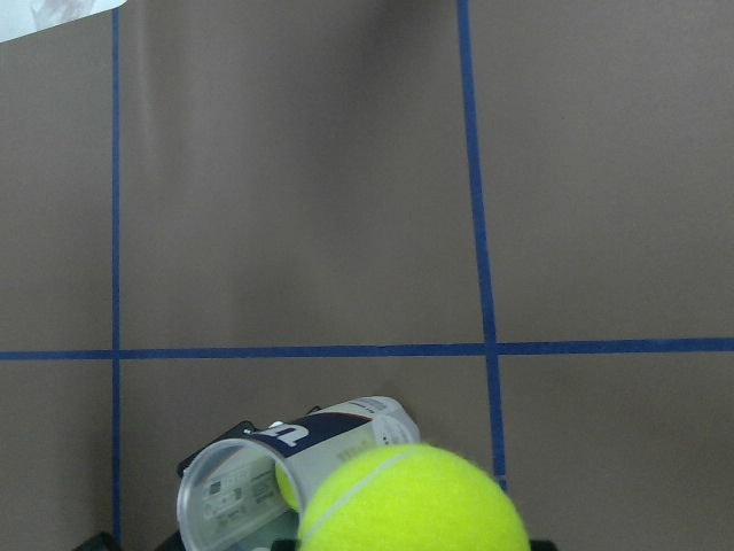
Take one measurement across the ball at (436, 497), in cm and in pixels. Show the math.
Actual size ≈ 5.8 cm
Edges: (312, 497), (507, 497)
Size in pixels = 507 - 312 = 195 px
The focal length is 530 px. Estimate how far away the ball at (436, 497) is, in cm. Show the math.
Depth = focal length · actual size / size in pixels = 530 · 5.8 / 195 = 15.8 cm
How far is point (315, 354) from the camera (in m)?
0.50
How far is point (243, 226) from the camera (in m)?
0.54
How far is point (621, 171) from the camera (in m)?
0.42
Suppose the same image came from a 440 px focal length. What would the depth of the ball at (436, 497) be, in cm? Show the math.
Depth = focal length · actual size / size in pixels = 440 · 5.8 / 195 = 13.1 cm
